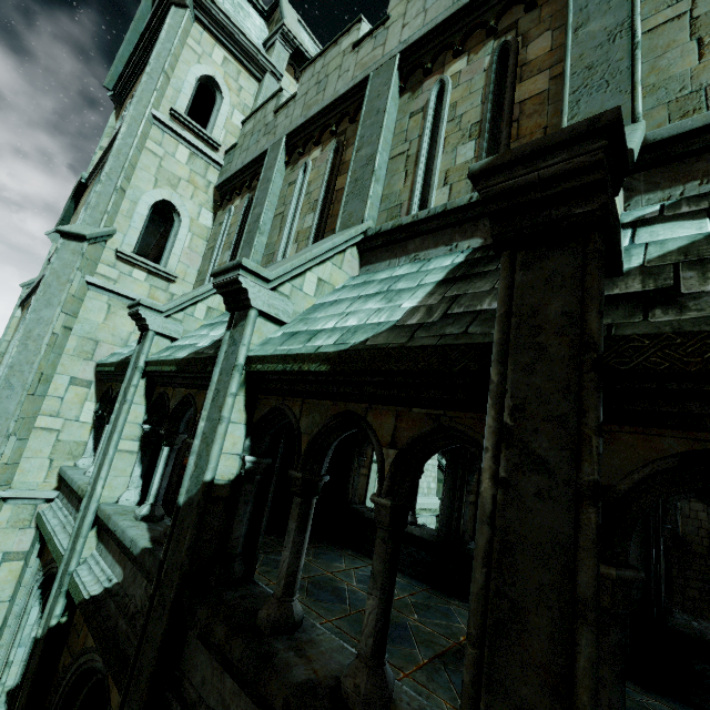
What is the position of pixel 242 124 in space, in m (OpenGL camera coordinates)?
(-3.40, 6.95, -10.72)

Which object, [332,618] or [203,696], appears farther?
[332,618]

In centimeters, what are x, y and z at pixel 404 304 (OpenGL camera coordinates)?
(45, 46, -320)

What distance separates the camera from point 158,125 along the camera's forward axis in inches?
375

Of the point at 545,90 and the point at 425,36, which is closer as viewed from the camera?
the point at 545,90

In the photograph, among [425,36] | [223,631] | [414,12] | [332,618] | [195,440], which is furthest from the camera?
[414,12]

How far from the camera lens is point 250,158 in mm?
9281

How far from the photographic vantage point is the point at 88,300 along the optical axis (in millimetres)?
8289

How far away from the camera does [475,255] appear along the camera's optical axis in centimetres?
366

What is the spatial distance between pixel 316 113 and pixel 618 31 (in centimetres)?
557

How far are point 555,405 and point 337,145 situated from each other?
697cm

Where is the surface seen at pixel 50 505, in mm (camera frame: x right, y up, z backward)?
(-6470, -3194, -7543)

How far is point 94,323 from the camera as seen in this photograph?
27.5ft

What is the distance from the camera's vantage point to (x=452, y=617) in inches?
241

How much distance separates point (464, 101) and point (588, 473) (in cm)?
543

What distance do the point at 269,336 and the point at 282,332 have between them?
0.66 feet

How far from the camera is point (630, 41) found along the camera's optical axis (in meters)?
3.41

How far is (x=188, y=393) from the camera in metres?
5.20

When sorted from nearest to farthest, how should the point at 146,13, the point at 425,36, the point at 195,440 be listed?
the point at 195,440 → the point at 425,36 → the point at 146,13

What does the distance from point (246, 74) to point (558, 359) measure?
46.6 feet

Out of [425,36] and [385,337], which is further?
[425,36]

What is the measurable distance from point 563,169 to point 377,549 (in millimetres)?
2580

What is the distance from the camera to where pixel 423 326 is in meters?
2.62
